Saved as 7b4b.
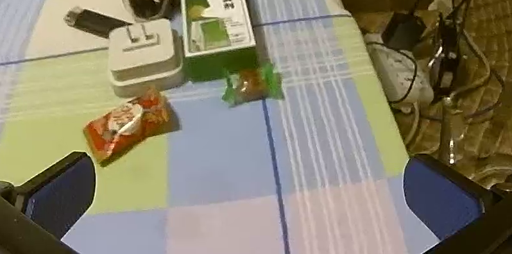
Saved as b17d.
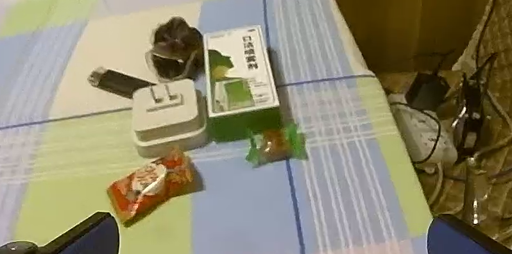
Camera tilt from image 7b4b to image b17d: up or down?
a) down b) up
b
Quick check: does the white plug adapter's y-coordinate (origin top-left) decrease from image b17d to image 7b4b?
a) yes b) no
a
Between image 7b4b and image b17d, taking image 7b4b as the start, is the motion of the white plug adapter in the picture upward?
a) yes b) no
b
